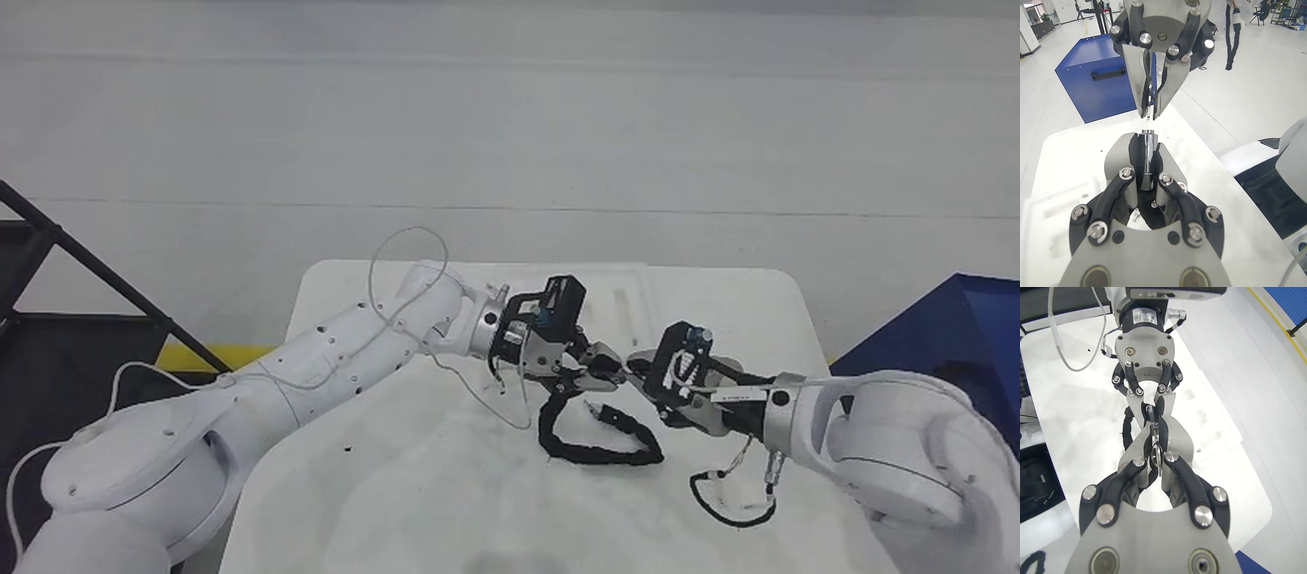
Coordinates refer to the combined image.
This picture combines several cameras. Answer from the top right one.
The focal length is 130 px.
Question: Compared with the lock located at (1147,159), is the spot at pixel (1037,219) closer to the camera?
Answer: No.

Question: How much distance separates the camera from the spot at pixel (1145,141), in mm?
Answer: Looks like 112 mm.

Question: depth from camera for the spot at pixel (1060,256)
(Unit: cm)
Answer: The camera is 22.8 cm from the spot at pixel (1060,256).

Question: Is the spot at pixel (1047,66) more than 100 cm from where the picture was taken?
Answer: Yes.

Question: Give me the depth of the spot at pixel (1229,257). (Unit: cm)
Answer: 26.8 cm.

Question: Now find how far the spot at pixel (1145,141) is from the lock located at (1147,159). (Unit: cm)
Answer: Somewhere around 1.5 cm.

